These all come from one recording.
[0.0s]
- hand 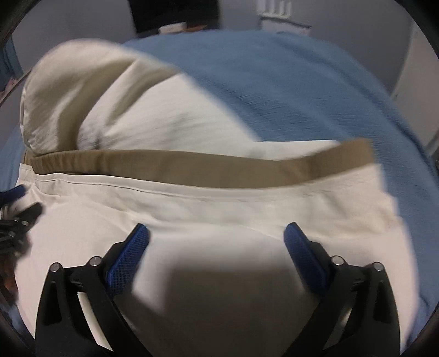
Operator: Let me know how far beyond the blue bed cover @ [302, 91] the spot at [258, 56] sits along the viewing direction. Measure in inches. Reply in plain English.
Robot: Subtracting the depth of the blue bed cover @ [302, 91] from that of the spot at [258, 56] gives 2.9 inches.
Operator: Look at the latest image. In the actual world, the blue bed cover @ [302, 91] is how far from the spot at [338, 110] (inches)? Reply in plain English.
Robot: The distance of the blue bed cover @ [302, 91] from the spot at [338, 110] is about 2.1 inches.
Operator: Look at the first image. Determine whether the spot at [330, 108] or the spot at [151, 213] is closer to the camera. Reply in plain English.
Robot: In the comparison between the spot at [330, 108] and the spot at [151, 213], the closer to the camera is the spot at [151, 213].
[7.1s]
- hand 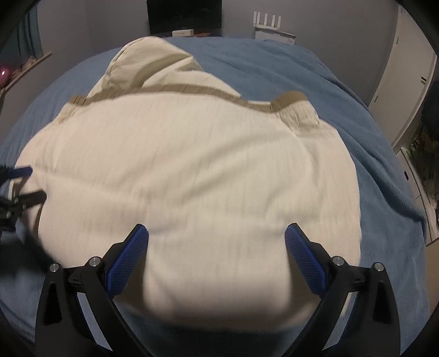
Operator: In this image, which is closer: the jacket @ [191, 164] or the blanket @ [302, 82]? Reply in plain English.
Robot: Of the jacket @ [191, 164] and the blanket @ [302, 82], nearest the camera position is the jacket.
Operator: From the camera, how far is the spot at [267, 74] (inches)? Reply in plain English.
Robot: The z-distance from the camera to the spot at [267, 74] is 15.1 inches.
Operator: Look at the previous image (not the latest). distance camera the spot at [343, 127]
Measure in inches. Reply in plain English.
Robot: From the look of it, the spot at [343, 127] is 5.5 inches from the camera.
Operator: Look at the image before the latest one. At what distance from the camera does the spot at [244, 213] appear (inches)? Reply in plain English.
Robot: The spot at [244, 213] appears at a camera distance of 4.7 inches.
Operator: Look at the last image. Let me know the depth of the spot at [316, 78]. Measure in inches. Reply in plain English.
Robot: From where the picture was taken, the spot at [316, 78] is about 14.0 inches away.
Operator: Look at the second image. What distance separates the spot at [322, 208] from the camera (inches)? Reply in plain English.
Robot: The distance from the camera to the spot at [322, 208] is 5.2 inches.
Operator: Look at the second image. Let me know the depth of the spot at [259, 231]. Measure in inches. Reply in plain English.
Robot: Relative to the camera, the spot at [259, 231] sits at a depth of 4.6 inches.
